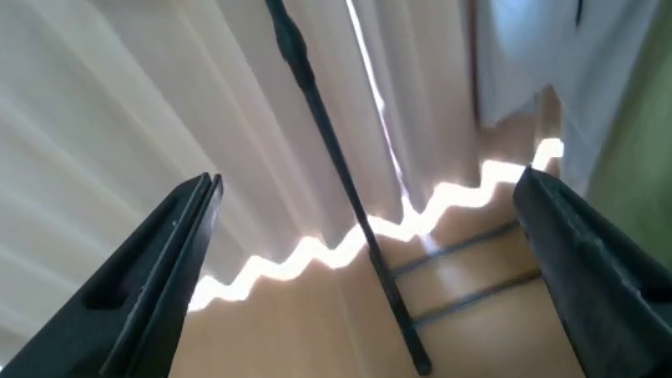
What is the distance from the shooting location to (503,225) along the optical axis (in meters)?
1.189

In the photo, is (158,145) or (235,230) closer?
(158,145)

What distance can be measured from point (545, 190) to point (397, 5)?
0.766 meters

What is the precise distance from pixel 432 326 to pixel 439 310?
5.0 centimetres

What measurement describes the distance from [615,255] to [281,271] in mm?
1271

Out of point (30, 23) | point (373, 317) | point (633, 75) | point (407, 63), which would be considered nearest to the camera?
point (633, 75)

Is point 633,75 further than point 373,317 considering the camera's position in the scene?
No

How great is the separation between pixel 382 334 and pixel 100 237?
2.574 ft

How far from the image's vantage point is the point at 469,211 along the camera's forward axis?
1.247m

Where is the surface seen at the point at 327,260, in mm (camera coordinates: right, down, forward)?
(-27, 229, 1303)

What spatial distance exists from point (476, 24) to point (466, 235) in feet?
1.986

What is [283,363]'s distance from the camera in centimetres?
115.1

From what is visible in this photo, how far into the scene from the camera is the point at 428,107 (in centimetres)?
102.6

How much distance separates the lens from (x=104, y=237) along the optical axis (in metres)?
1.028

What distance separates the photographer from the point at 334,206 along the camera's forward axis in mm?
1202

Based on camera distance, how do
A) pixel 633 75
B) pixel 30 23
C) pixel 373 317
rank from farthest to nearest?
pixel 373 317, pixel 30 23, pixel 633 75

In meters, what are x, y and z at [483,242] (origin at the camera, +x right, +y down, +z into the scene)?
(0.429, 0.157, 1.176)

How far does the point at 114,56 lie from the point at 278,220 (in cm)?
62.1

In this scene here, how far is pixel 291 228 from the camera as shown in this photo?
1249 mm

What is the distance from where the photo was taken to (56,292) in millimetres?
1132

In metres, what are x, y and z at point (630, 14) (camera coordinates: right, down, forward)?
(0.370, -0.219, 0.512)

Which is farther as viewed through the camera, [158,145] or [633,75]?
[158,145]

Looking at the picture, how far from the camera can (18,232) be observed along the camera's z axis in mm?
943
